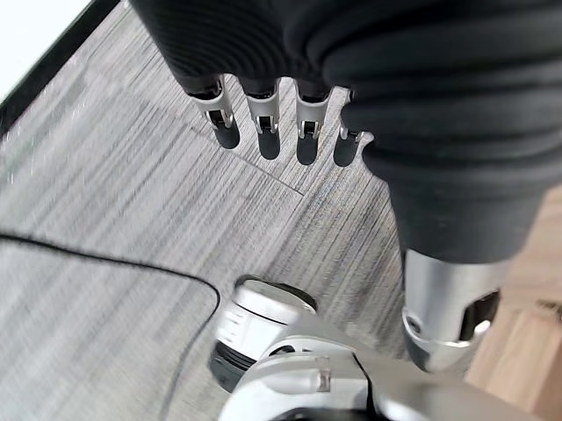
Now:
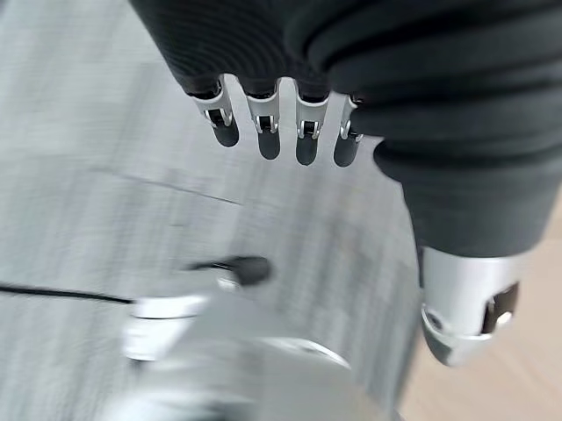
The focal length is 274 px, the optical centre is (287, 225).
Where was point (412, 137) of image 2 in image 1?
on the gripper
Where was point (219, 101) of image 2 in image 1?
on the gripper
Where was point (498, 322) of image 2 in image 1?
on the gripper
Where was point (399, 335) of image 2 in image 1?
hidden
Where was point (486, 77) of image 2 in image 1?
on the gripper
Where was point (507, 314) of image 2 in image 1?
on the gripper
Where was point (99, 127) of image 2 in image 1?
hidden
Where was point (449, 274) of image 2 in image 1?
on the gripper
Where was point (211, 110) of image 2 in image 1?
on the gripper
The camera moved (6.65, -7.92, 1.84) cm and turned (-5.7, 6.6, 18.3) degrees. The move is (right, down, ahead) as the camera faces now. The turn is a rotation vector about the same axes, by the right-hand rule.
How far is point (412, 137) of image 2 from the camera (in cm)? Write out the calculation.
Match in image 1: it moves with the camera, so can't triangulate
Estimated depth ≈ 5.5 cm
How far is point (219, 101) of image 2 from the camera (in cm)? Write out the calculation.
Match in image 1: it moves with the camera, so can't triangulate
Estimated depth ≈ 13.8 cm
